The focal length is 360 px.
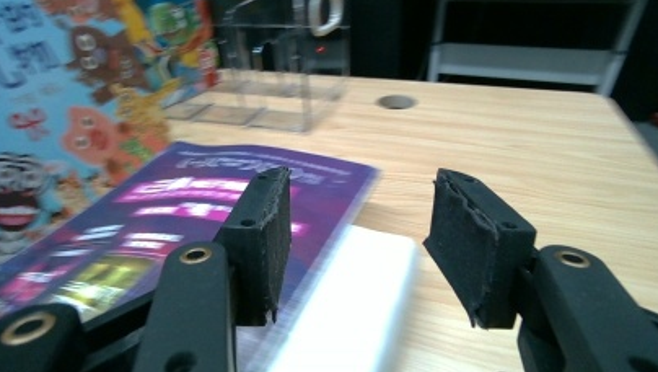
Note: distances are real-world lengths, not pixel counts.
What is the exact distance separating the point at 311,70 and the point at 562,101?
311 millimetres

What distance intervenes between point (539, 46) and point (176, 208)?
1.884 metres

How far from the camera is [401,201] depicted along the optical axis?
28.3 centimetres

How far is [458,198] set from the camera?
89 mm

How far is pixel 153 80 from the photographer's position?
1.473 ft

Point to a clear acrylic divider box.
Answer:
[267,72]

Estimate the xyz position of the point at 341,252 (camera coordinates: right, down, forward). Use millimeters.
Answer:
(6, 34, 185)

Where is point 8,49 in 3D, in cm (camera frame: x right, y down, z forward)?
(-21.2, -9.0, 23.5)

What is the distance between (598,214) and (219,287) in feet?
0.961

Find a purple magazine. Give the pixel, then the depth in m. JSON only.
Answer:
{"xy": [153, 225], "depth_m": 0.203}

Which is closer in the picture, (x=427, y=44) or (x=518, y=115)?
(x=518, y=115)

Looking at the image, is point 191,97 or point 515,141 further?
point 191,97

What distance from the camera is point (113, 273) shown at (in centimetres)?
17.4

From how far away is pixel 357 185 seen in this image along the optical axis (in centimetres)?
22.4

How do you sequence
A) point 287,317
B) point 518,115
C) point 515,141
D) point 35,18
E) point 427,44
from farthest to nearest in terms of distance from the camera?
point 427,44, point 518,115, point 515,141, point 35,18, point 287,317

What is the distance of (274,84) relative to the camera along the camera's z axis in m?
0.531

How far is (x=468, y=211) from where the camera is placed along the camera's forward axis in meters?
0.083

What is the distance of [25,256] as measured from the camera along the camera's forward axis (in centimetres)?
20.2

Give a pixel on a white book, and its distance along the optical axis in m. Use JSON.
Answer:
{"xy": [355, 315], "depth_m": 0.154}

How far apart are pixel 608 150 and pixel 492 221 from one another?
0.346 metres
